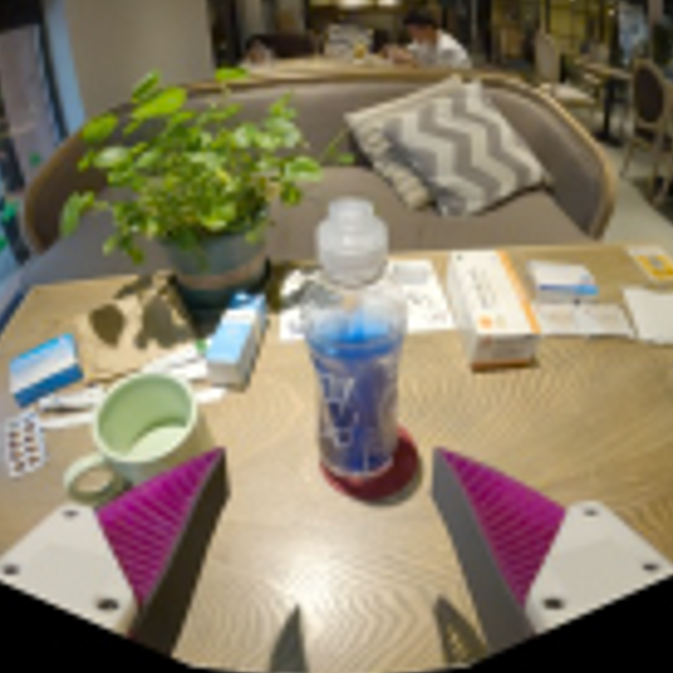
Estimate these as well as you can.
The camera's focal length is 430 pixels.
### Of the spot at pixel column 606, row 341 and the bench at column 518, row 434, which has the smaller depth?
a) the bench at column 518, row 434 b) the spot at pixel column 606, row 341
a

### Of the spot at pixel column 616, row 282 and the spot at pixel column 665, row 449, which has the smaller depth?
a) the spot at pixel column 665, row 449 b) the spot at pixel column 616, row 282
a

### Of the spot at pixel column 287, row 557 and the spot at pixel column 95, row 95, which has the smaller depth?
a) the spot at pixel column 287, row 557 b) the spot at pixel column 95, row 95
a

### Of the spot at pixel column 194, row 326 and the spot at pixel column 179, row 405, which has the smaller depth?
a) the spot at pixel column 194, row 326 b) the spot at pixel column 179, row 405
b

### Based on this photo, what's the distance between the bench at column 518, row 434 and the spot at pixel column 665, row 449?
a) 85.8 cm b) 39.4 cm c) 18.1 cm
c

